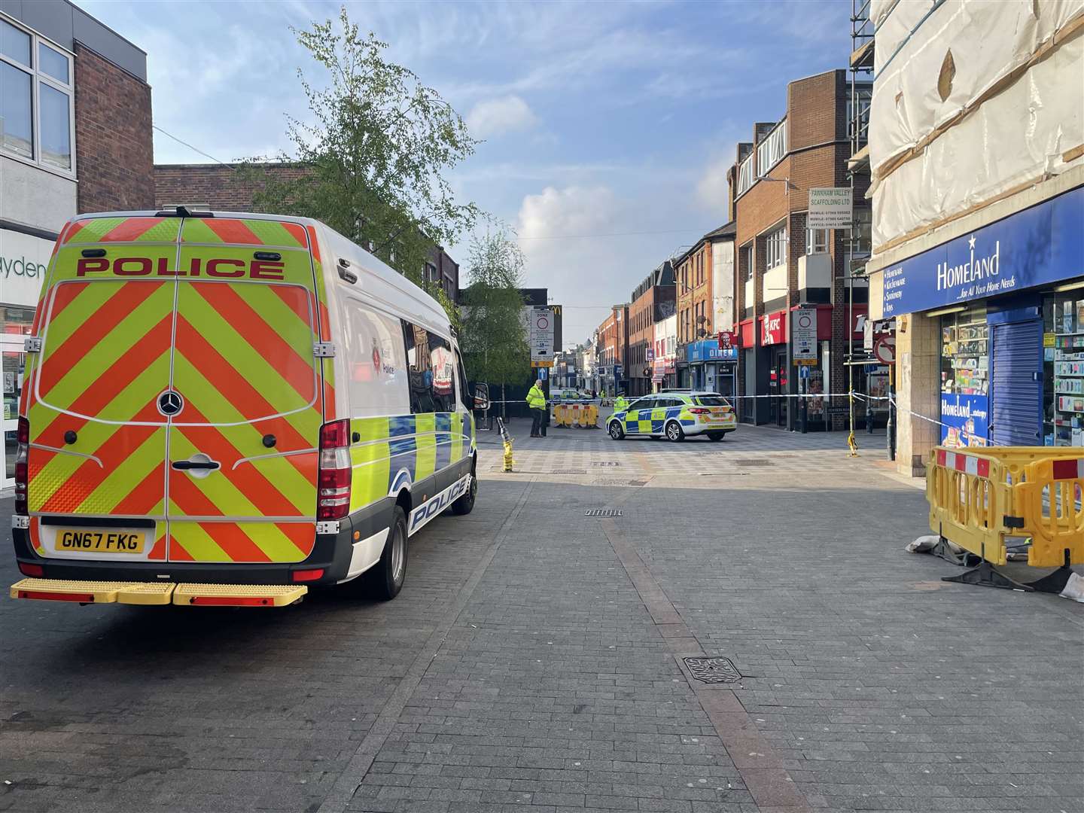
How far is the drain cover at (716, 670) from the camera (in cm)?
472.7
